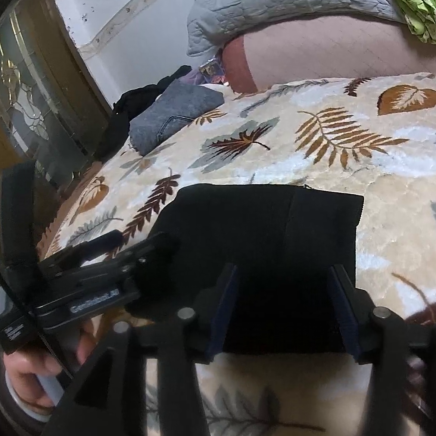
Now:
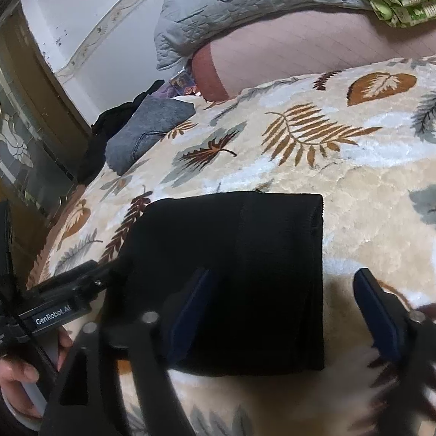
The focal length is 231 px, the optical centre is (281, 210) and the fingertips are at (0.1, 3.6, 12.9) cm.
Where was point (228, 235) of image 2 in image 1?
[277, 224]
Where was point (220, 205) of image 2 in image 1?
[268, 195]
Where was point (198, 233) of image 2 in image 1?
[244, 220]
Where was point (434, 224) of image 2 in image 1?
out of view
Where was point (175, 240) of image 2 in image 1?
[218, 224]
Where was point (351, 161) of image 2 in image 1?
[382, 168]
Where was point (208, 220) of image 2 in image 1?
[256, 209]
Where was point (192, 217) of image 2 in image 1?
[237, 204]
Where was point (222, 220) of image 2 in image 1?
[271, 210]
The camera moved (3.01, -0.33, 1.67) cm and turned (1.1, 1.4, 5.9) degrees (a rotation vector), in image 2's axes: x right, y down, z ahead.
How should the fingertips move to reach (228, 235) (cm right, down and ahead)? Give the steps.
In image 1: (277, 224)
Lens distortion: small
With the camera's turn undone = (277, 224) rotated by (-1.1, -1.4, -5.9) degrees = (273, 229)
Disparity in x = 273 − 228 = 45 px
Pixels from centre = 273 − 281 = -8 px
Depth = (focal length × move right − pixels from centre × move ahead) / disparity = (231 × 3.01 − (-8) × 1.67) / 45 = (695.31 − (-13.36)) / 45 = 708.67 / 45 = 15.7 cm
Right of the camera = (x − centre x) × depth / focal length = (228 − 281) × 15.7 / 231 = -3.6 cm
Down from the camera = (y − centre y) × depth / focal length = (235 − 210) × 15.7 / 231 = 1.7 cm
Offset = (right, down, depth) − fingertips = (-3.6, 1.7, 15.7) − (0.1, 3.6, 12.9) = (-3.7, -1.9, 2.8) cm
Between the fingers? no
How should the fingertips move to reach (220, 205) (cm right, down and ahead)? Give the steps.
In image 1: (268, 195)
Lens distortion: small
With the camera's turn undone = (268, 195) rotated by (-1.1, -1.4, -5.9) degrees = (261, 201)
Disparity in x = 261 − 220 = 41 px
Pixels from centre = 261 − 281 = -20 px
Depth = (focal length × move right − pixels from centre × move ahead) / disparity = (231 × 3.01 − (-20) × 1.67) / 41 = (695.31 − (-33.4)) / 41 = 728.71 / 41 = 17.8 cm
Right of the camera ≈ -4.9 cm
Down from the camera ≈ -0.4 cm
Offset = (right, down, depth) − fingertips = (-4.9, -0.4, 17.8) − (0.1, 3.6, 12.9) = (-5.0, -4.0, 4.9) cm
Between the fingers? no
